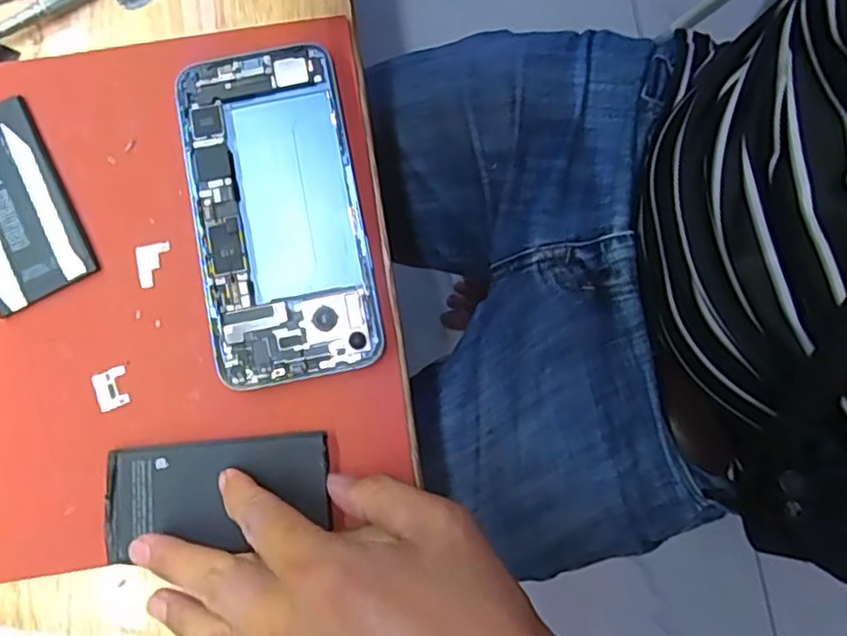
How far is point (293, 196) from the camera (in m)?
0.296
